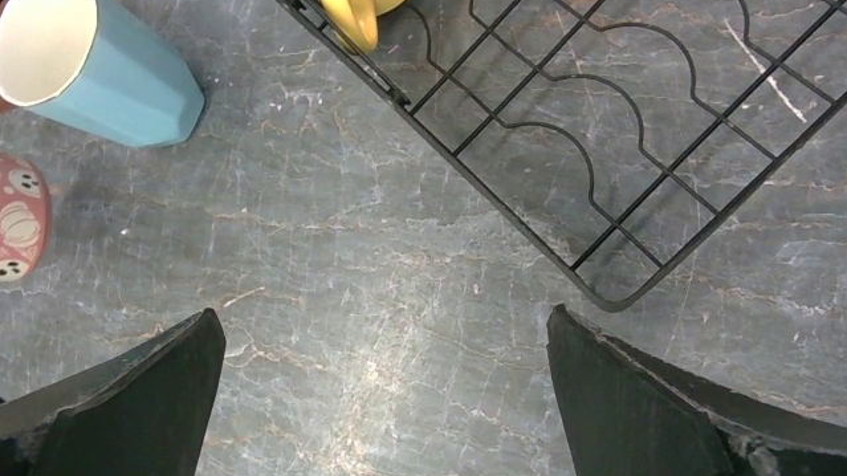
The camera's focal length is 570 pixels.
[request] Someone told to hand over the right one of the blue cup and the handle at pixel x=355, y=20, as seen in this photo, gives the blue cup. Was that wrong?
[reply] Yes
[request] A vertical line sweeps across the photo from right to left. Which does it reach last, the handle or the blue cup?
[reply] The blue cup
